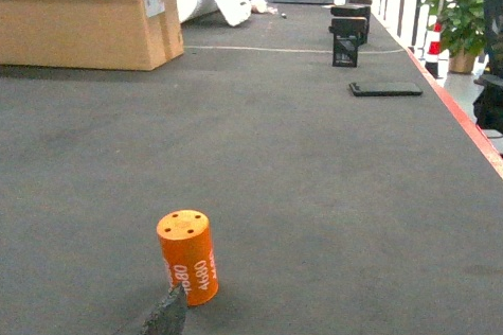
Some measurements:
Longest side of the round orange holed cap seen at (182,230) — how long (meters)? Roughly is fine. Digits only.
0.09
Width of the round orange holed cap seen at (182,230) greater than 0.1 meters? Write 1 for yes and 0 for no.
0
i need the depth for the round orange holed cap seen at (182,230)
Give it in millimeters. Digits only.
370
